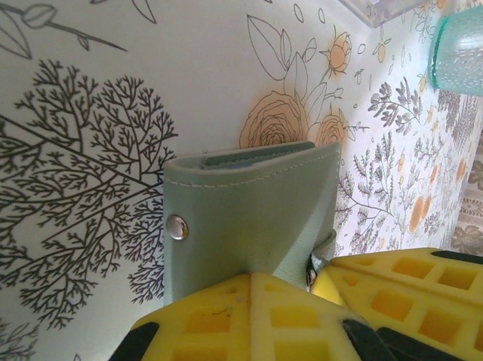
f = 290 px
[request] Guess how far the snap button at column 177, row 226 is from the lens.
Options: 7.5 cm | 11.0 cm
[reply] 7.5 cm
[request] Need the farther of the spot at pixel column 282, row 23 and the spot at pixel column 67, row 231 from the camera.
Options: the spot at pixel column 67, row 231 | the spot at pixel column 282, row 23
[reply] the spot at pixel column 282, row 23
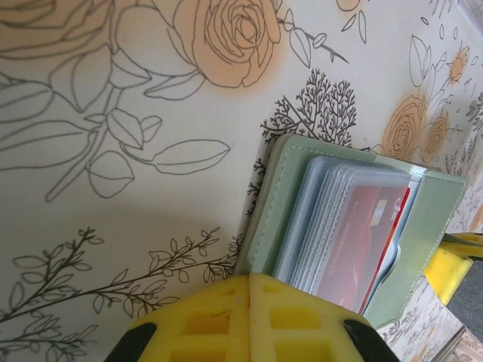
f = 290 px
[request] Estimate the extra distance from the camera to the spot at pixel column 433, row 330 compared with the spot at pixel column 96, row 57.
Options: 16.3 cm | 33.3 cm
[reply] 33.3 cm
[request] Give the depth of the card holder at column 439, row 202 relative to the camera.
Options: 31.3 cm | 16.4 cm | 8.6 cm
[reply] 16.4 cm
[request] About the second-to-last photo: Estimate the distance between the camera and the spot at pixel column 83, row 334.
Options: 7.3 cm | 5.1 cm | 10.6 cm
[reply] 7.3 cm
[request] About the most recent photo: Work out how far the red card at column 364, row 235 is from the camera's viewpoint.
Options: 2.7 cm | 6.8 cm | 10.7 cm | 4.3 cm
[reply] 10.7 cm
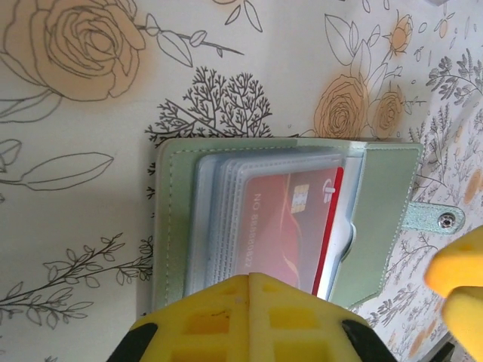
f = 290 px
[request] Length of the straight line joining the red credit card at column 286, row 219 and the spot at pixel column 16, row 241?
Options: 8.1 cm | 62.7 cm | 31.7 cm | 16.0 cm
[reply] 8.1 cm
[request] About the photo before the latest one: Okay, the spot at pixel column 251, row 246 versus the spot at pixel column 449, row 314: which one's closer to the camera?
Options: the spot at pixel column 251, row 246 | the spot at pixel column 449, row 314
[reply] the spot at pixel column 251, row 246
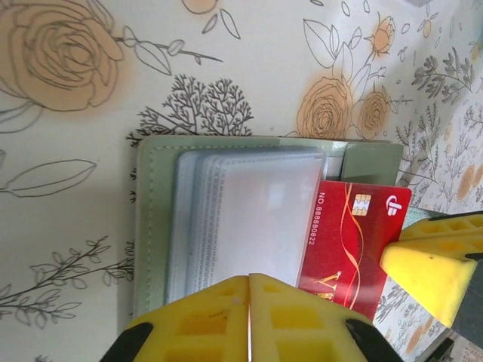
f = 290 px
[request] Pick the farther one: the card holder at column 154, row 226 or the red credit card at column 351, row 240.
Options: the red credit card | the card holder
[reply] the red credit card
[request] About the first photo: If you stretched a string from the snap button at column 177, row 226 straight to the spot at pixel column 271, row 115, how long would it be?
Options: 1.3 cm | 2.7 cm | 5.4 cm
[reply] 5.4 cm
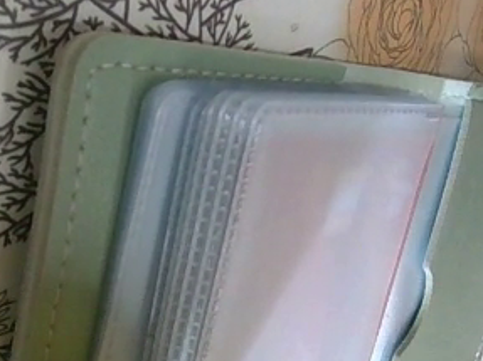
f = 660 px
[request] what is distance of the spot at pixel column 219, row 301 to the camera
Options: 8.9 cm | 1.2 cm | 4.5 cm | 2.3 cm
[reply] 8.9 cm
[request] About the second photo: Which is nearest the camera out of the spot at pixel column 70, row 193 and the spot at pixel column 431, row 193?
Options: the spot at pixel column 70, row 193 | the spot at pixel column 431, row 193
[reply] the spot at pixel column 70, row 193
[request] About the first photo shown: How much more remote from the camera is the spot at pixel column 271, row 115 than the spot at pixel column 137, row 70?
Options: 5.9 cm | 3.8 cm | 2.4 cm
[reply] 3.8 cm
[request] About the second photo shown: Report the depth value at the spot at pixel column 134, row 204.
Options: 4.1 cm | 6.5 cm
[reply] 6.5 cm
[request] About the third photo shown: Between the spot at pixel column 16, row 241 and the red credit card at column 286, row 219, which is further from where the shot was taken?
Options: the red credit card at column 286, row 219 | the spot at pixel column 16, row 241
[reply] the red credit card at column 286, row 219
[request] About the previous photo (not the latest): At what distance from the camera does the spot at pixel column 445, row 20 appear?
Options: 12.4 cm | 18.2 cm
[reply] 18.2 cm
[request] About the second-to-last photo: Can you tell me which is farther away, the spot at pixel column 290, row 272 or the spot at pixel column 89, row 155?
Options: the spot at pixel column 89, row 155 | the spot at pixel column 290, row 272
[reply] the spot at pixel column 290, row 272
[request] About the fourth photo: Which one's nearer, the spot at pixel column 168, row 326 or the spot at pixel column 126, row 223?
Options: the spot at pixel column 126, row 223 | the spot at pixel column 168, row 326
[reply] the spot at pixel column 168, row 326
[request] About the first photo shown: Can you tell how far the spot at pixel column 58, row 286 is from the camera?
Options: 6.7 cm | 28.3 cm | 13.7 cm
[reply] 6.7 cm
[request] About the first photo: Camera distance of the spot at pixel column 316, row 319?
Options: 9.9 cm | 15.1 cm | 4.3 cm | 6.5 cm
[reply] 6.5 cm
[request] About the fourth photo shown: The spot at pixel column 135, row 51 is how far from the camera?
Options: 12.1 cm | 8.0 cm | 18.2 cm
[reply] 8.0 cm
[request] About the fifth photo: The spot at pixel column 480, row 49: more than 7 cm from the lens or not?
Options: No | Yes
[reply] Yes
